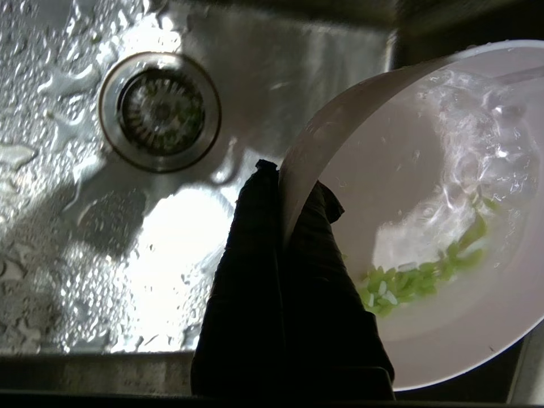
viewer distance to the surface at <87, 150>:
35 centimetres
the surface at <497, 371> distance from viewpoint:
27 centimetres
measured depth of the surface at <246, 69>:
37 centimetres
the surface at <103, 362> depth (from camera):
40 centimetres
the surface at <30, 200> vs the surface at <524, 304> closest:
the surface at <524, 304>
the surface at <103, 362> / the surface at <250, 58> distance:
37 centimetres
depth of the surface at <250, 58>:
37 centimetres
